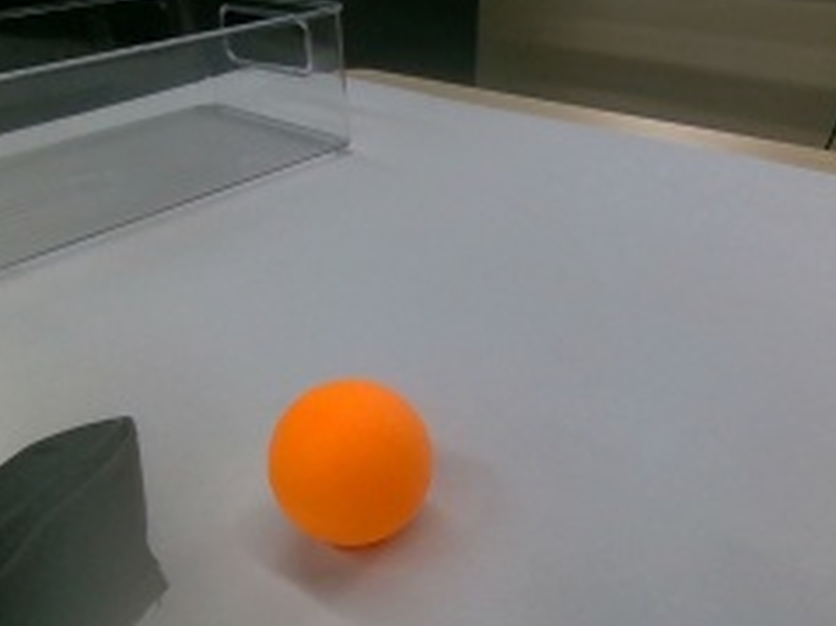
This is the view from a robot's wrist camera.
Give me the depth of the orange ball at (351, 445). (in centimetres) Approximately 17 centimetres
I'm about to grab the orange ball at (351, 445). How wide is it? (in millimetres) Approximately 38 millimetres
